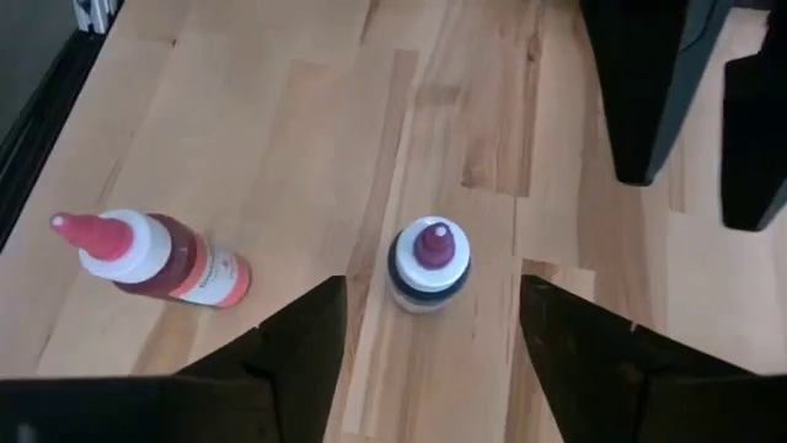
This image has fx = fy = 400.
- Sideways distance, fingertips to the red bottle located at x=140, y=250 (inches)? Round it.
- 4 in to the left
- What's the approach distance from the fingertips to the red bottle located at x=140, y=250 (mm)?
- 38 mm
